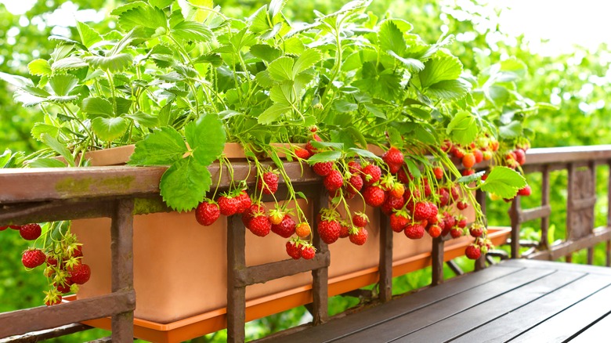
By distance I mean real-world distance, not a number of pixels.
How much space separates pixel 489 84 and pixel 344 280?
671 millimetres

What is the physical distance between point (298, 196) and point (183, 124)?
0.27 m

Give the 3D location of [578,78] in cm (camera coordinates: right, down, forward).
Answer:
(197, -67, 465)

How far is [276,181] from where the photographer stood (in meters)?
1.07

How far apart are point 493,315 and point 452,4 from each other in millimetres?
3134

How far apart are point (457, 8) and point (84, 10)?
2.69 m

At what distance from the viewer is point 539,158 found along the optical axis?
77.4 inches

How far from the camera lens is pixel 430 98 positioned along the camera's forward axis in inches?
57.4

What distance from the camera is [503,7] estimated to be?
12.7 ft

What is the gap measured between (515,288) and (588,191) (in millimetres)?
978

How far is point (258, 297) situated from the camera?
1.21 meters

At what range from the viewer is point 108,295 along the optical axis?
3.02 feet

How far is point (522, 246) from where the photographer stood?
2.31 m

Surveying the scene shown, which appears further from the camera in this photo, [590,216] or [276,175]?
[590,216]

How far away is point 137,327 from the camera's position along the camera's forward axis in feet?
3.56

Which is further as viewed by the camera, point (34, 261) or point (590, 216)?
point (590, 216)

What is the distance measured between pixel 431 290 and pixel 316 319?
1.34ft

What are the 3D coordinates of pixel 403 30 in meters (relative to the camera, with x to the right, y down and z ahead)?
(0.21, -0.31, 1.39)

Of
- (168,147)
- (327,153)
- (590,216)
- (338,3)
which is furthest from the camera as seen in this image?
(338,3)

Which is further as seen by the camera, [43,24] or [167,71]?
[43,24]

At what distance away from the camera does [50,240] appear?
3.47ft

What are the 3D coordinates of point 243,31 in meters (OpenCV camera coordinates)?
(-0.10, -0.22, 1.02)

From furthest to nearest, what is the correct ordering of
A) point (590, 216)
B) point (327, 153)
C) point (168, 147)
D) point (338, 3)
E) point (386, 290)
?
point (338, 3) > point (590, 216) > point (386, 290) > point (327, 153) > point (168, 147)
